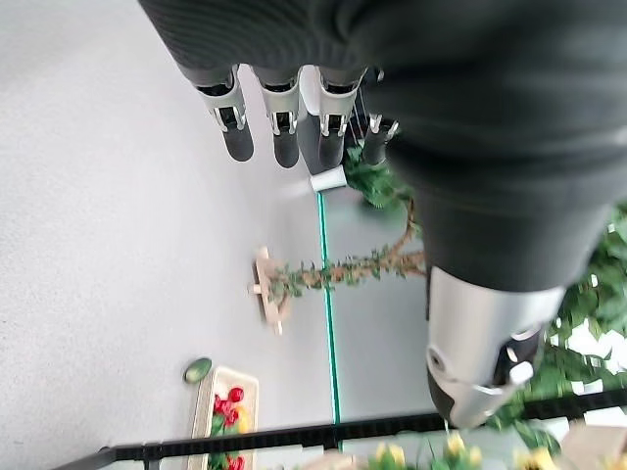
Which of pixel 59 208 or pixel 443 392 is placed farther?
pixel 59 208

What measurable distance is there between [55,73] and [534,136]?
1.03 meters

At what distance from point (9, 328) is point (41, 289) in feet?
0.28

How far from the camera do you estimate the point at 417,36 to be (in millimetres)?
50

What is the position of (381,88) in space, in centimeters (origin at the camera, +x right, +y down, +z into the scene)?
(1.2, -3.3, 6.1)

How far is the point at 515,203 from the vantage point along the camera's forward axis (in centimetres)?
5.8

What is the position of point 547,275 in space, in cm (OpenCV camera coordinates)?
(4.9, 0.5, 6.6)

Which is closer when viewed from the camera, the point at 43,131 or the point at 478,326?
the point at 478,326

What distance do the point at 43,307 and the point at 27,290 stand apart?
4.1cm

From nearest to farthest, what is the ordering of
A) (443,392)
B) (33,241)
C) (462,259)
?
(462,259)
(443,392)
(33,241)

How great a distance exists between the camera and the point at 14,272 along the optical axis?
1.791 ft

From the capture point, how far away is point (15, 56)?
2.124 ft

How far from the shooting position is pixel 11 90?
625 millimetres

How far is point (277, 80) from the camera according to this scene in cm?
13.2

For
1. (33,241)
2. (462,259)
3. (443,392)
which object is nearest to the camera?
(462,259)

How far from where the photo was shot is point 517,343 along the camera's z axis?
0.08 metres

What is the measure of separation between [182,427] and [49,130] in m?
0.76

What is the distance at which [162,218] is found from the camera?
90.6 cm

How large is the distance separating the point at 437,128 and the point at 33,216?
802 millimetres

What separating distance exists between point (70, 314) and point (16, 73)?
20.78 inches

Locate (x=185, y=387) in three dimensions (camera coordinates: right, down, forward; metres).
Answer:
(-0.353, 0.354, 0.809)

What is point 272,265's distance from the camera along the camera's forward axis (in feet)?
4.67
